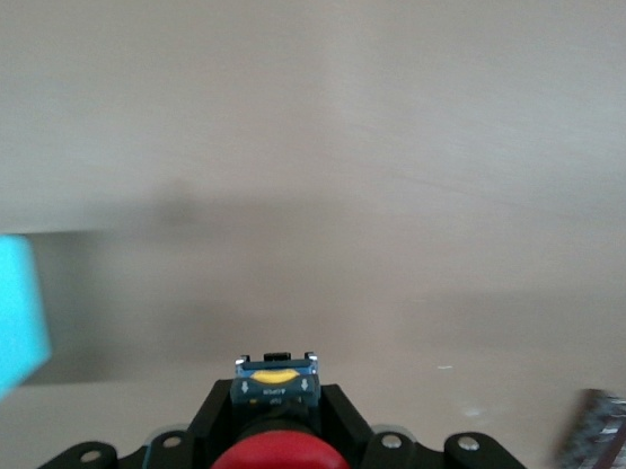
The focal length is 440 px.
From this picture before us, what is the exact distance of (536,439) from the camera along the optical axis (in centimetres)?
30.1

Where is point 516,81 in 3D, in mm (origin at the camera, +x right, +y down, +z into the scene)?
(124, -94, 269)

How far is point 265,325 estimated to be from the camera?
29.9cm

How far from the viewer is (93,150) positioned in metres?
0.288

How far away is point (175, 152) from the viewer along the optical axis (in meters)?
0.286

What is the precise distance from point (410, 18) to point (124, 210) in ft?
0.723

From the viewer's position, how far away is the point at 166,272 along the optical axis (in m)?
0.298

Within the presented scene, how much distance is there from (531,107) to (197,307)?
0.826ft

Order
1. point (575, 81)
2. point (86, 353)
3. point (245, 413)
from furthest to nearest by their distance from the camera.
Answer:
point (86, 353) → point (575, 81) → point (245, 413)

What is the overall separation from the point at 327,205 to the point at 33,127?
203mm

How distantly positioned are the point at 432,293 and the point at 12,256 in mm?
281

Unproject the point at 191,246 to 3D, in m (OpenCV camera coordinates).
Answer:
(-0.082, 0.008, 0.294)

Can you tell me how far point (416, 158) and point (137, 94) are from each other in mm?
185

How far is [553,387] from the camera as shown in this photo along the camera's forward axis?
0.295 metres

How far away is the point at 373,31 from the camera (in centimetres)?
26.9

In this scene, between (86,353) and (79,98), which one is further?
(86,353)

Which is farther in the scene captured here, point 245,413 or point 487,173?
point 487,173

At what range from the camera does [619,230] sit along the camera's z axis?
27.8 centimetres

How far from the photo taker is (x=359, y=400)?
30.4cm

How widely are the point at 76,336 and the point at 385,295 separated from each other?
0.723ft

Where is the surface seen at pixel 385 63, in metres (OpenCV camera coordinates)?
(0.045, -0.106, 0.271)

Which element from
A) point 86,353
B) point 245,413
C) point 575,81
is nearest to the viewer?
point 245,413
